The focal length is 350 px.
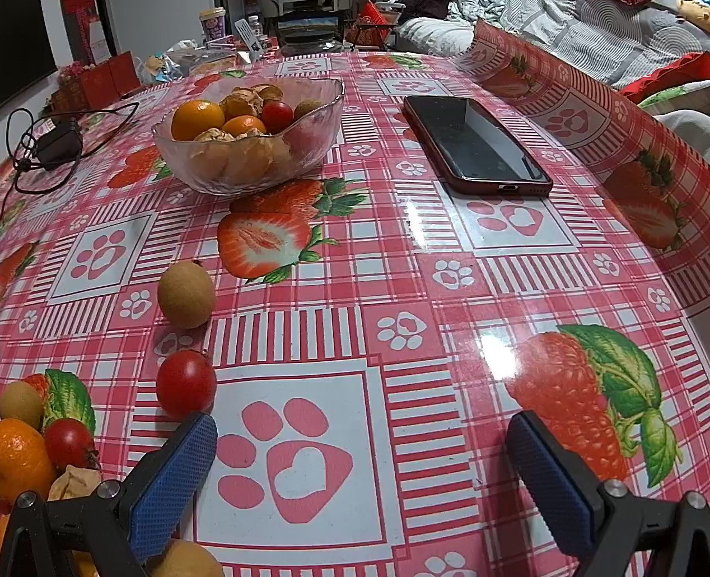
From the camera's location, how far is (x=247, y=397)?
0.117 metres

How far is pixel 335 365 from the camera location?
0.125 m

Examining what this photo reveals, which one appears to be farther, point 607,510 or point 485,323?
point 485,323

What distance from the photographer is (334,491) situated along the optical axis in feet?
0.312

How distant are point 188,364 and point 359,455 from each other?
0.065m

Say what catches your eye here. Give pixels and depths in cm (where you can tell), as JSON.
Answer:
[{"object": "tangerine", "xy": [17, 459]}, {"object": "cherry tomato", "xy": [186, 384], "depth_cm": 10.2}, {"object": "brown longan", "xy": [186, 295], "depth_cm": 12.1}, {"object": "glass bowl", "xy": [249, 171]}, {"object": "red case", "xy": [476, 143], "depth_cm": 22.3}]

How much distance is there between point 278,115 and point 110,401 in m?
0.192

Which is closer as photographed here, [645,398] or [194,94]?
[645,398]

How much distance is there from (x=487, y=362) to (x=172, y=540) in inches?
5.05

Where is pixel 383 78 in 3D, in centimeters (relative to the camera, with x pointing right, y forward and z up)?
(3.4, 36.7, 26.0)

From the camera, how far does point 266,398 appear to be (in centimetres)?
11.7

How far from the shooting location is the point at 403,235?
171mm

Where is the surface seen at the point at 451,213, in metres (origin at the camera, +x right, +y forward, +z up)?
(0.054, 0.184, 0.042)

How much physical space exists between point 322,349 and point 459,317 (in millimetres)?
58

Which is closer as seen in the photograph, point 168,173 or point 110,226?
point 110,226

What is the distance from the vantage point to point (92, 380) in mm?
120

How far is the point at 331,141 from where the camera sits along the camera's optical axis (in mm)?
200

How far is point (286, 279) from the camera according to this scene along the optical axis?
15.3cm
